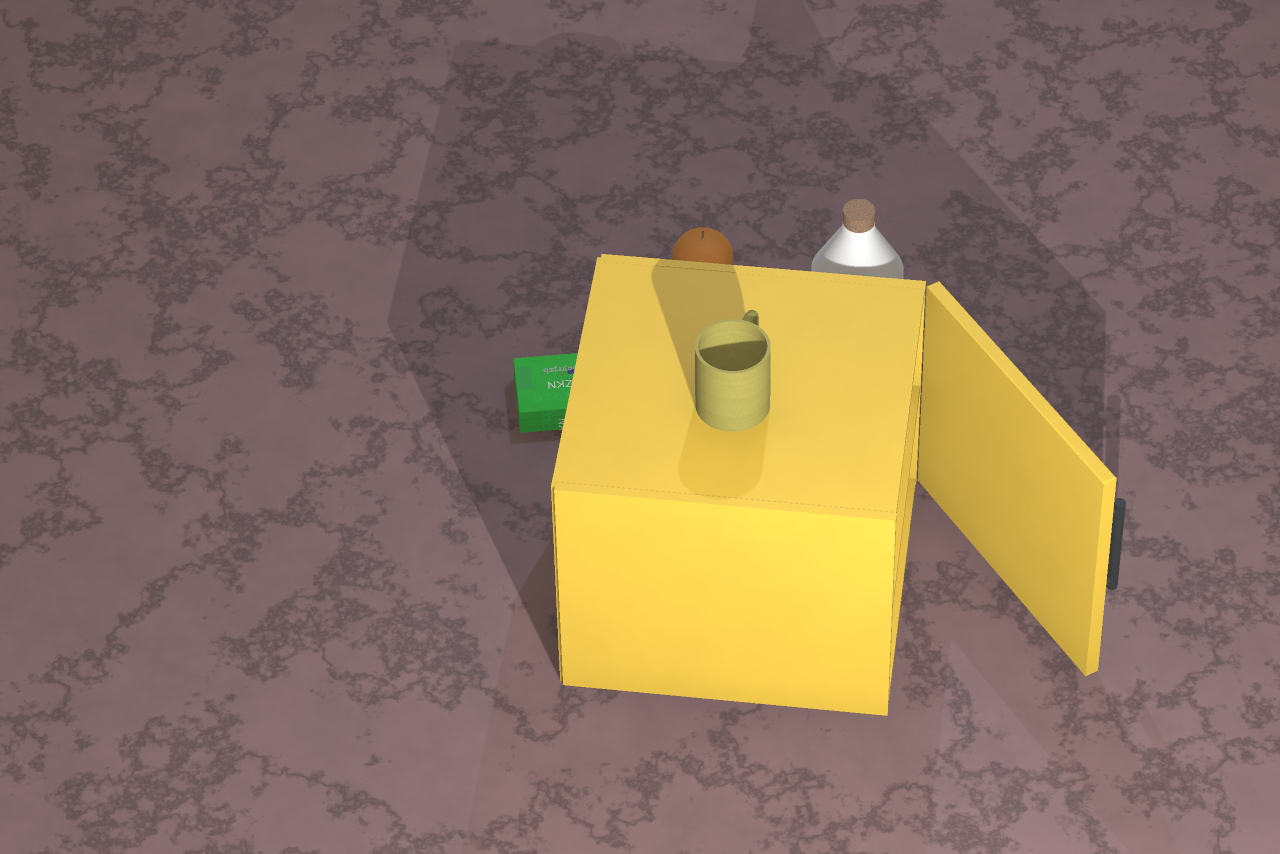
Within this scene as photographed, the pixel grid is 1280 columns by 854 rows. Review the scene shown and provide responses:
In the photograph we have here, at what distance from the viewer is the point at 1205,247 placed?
439.8cm

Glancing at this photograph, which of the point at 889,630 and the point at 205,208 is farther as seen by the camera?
the point at 205,208

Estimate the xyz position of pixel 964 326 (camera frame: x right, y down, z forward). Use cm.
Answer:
(30.1, -9.3, 394.4)

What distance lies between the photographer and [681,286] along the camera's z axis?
3.986 metres

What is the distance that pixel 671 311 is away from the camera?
3964 mm

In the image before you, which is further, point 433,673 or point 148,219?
point 148,219

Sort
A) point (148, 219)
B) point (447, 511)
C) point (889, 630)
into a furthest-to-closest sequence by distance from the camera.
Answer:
point (148, 219), point (447, 511), point (889, 630)

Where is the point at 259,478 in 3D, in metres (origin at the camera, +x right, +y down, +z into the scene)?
(-0.375, 0.051, 4.199)

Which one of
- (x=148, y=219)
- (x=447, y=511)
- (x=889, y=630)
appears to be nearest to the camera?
(x=889, y=630)

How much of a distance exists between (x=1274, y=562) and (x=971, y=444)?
12.85 inches

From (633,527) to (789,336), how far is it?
0.249 meters

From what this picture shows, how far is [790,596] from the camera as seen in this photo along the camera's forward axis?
12.714 feet

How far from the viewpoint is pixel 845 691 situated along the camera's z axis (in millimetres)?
3963

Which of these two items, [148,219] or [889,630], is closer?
[889,630]

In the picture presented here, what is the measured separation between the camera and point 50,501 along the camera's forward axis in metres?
4.183

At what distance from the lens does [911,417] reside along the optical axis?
404.7 centimetres

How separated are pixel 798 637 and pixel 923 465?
0.312 m

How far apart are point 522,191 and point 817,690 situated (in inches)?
29.98

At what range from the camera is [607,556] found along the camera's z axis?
12.694 ft

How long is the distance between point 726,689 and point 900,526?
0.736ft

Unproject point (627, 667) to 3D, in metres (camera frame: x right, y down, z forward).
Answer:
(-0.012, 0.225, 3.981)

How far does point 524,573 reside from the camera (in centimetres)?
410.9

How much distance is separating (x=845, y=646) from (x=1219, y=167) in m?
0.848
